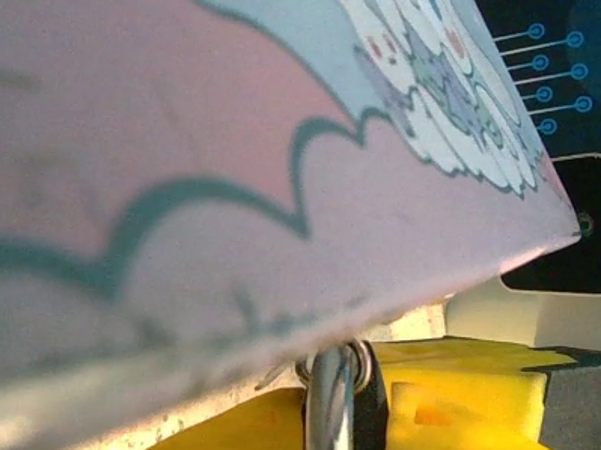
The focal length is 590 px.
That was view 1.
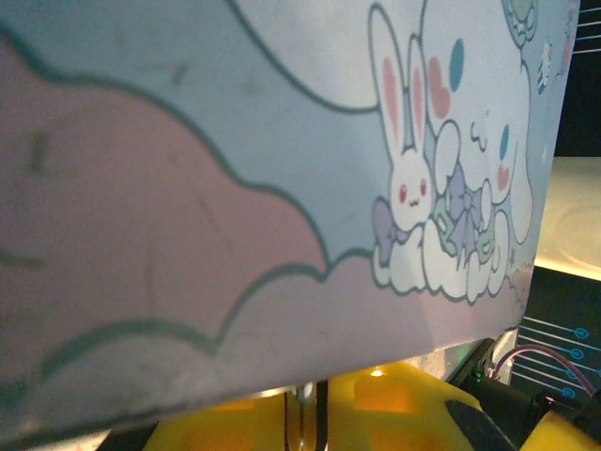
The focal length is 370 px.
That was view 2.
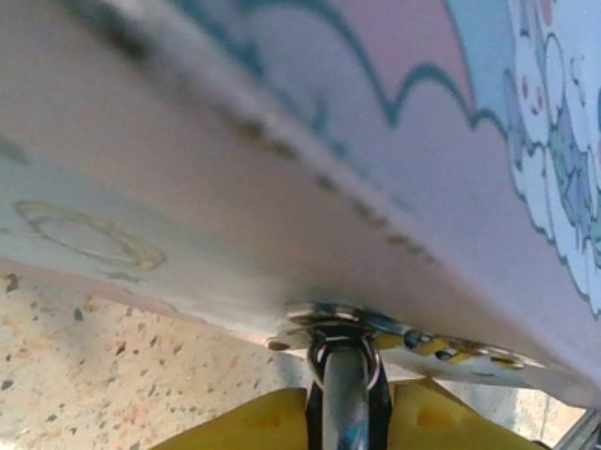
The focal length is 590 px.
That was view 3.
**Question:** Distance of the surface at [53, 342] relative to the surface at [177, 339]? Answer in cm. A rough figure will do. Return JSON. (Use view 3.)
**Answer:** {"value_cm": 3}

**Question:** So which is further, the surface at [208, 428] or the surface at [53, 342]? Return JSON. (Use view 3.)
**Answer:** {"value": "surface at [53, 342]"}

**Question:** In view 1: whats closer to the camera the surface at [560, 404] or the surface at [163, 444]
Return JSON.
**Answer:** {"value": "surface at [163, 444]"}

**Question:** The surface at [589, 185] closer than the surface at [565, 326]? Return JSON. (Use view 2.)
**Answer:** {"value": true}

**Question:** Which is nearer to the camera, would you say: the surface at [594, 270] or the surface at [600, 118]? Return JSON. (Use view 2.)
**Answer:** {"value": "surface at [594, 270]"}

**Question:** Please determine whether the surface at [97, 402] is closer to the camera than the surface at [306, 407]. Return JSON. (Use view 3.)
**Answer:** {"value": false}

